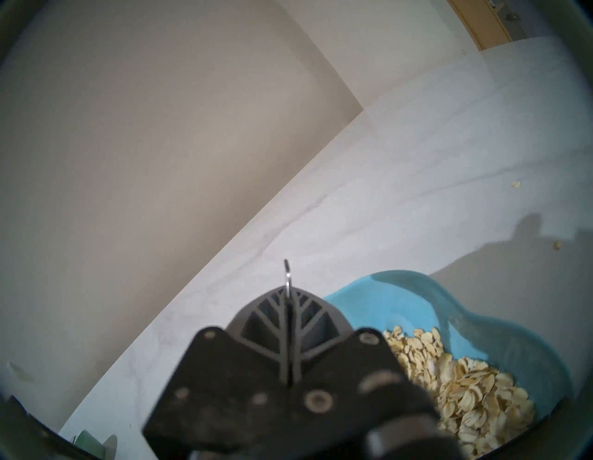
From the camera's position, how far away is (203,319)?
40.8cm

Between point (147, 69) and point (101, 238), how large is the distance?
63.0 centimetres

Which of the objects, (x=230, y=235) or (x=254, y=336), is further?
(x=230, y=235)

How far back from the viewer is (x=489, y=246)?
141 mm

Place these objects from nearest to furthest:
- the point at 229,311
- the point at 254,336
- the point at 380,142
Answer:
1. the point at 254,336
2. the point at 229,311
3. the point at 380,142

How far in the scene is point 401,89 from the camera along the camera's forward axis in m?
0.706

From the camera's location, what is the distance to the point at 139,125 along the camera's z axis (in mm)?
715

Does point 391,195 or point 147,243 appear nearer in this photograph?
point 391,195

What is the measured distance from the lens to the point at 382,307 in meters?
0.131

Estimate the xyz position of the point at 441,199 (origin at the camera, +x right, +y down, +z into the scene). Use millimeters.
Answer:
(147, -28, 210)

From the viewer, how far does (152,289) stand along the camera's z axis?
81.5 cm

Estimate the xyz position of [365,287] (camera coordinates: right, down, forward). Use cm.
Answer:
(4.3, 3.5, 13.1)

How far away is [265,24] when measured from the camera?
0.789 meters

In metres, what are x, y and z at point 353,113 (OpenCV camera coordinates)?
(0.272, -0.515, 0.982)

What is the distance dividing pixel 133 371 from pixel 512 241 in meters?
0.726

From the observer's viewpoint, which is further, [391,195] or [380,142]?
[380,142]

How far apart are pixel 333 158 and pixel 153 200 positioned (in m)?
0.642

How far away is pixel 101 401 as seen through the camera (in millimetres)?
477

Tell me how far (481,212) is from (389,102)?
26.19 inches

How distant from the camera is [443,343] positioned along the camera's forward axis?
10.8cm

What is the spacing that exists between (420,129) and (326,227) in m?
0.239

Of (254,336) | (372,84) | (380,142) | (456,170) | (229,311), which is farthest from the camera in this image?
(372,84)

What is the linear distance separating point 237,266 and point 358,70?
2.918 feet
